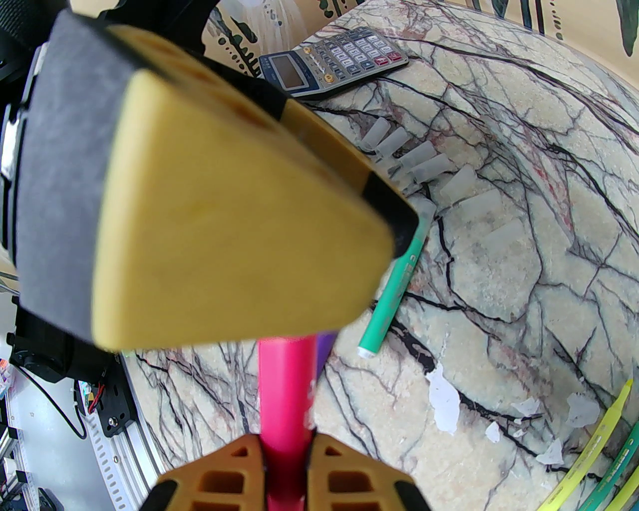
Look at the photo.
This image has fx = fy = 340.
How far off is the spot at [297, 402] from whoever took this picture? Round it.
About 0.08 meters
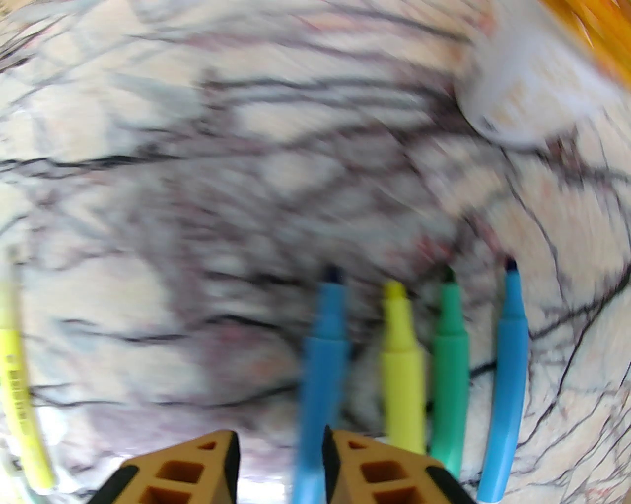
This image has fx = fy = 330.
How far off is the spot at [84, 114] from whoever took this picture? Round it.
About 0.14 meters
